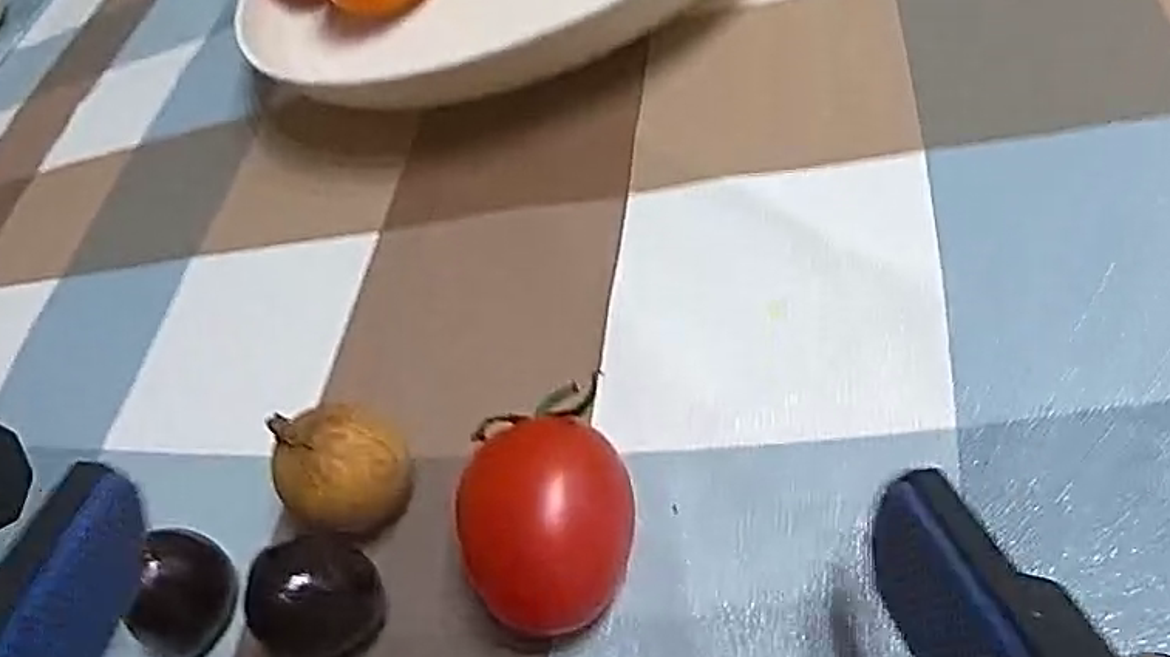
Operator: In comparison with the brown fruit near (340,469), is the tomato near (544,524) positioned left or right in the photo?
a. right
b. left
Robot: a.
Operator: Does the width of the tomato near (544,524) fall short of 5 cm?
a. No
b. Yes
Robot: b.
